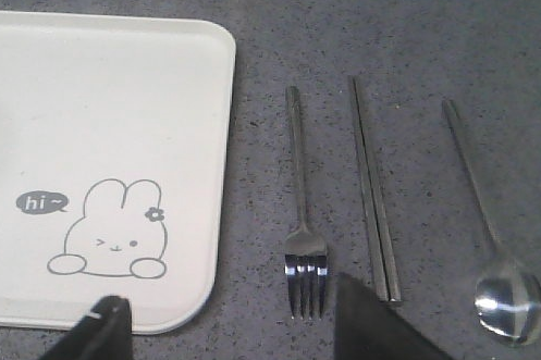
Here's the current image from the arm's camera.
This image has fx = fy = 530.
Please report the left/right offset of the fork at (x=306, y=246) from the gripper.
Answer:
Right 0.043 metres.
You're trying to reach the spoon at (x=508, y=297). Move left or right?
Answer:
Right.
The spoon at (x=508, y=297) — how far ahead of the fingertips along the approach axis?
Answer:
0.154 metres.
Give the horizontal offset in the image from the fingertips to the tray at (x=78, y=196).
Answer:
Left 0.097 metres.
